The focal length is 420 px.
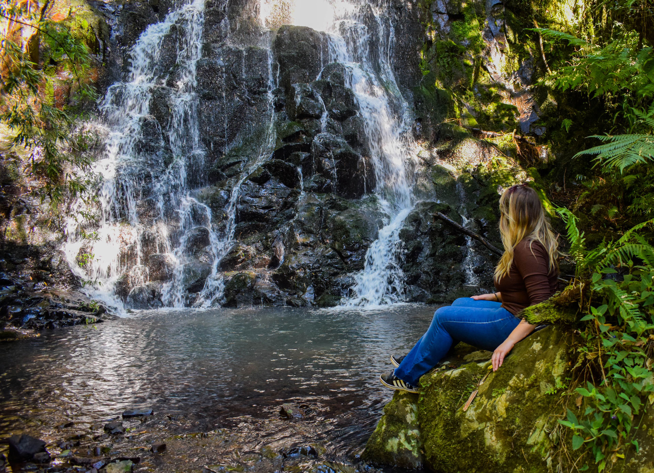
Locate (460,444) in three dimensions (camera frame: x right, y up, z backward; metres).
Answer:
(0.82, -1.28, -2.54)

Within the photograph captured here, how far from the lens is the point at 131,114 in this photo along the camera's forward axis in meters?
15.1

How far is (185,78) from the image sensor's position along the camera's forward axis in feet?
53.2

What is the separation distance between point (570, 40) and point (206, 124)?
1372 centimetres

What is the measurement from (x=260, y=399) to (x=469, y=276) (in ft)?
28.9

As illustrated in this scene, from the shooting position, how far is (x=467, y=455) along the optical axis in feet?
8.15

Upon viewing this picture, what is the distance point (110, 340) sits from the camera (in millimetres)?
7172

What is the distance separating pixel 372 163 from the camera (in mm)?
15148

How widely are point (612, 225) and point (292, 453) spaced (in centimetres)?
1053

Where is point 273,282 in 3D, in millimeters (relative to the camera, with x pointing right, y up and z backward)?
(-1514, -1303, -11727)

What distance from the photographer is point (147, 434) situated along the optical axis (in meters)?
3.40

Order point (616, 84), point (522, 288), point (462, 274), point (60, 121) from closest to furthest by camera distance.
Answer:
point (522, 288) → point (616, 84) → point (60, 121) → point (462, 274)

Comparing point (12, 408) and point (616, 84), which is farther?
point (616, 84)

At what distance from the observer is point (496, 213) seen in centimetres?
1300

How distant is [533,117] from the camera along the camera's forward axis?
16328 mm

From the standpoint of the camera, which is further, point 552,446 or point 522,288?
point 522,288

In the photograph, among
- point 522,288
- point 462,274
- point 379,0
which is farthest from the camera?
point 379,0

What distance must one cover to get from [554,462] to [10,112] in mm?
6971

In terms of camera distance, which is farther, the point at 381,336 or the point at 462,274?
the point at 462,274

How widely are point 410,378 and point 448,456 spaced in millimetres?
568

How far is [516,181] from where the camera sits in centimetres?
1370

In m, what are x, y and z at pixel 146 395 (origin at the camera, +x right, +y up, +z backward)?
(-1.89, -1.67, -4.36)

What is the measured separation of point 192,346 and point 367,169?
10.0m
